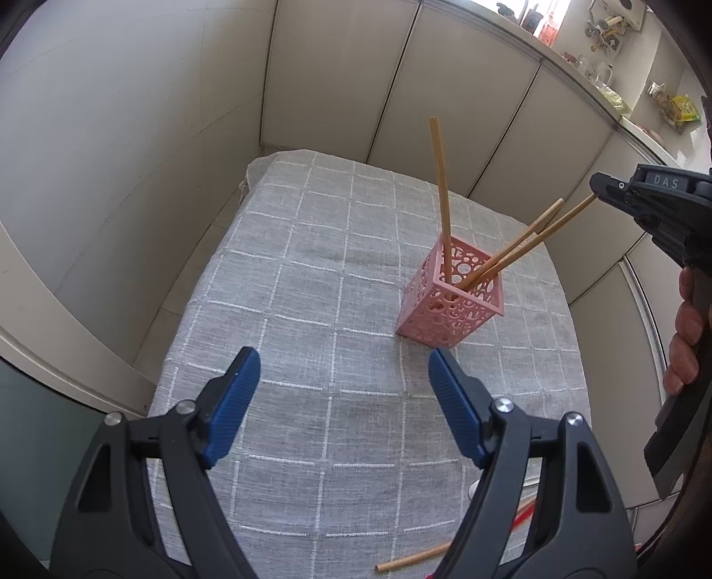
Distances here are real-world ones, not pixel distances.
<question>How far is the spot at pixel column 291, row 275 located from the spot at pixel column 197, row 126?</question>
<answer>44.2 cm</answer>
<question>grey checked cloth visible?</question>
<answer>yep</answer>
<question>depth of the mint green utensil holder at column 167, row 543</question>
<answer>I can't see the mint green utensil holder here.</answer>
